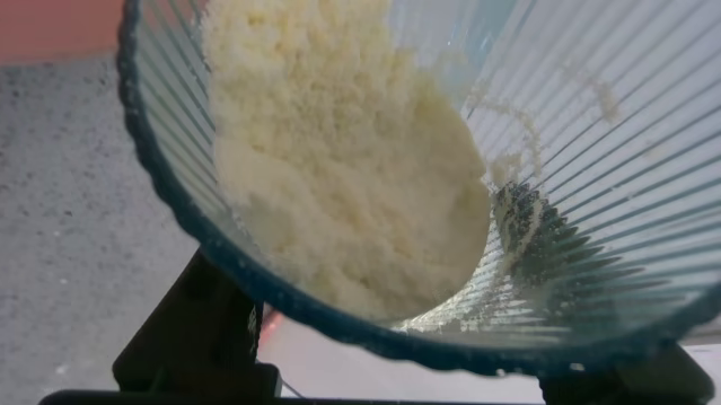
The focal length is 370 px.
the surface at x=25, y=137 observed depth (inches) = 6.0
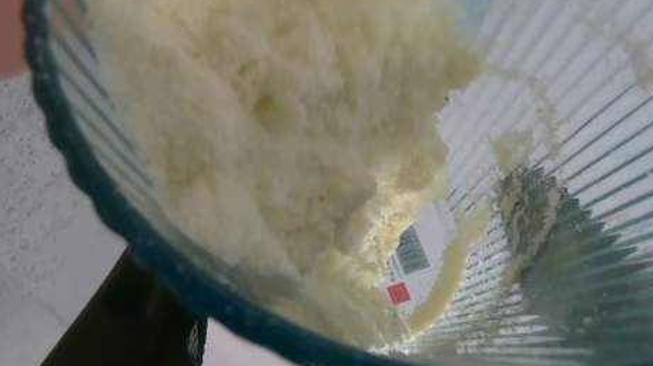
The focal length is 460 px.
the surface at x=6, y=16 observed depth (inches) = 7.4
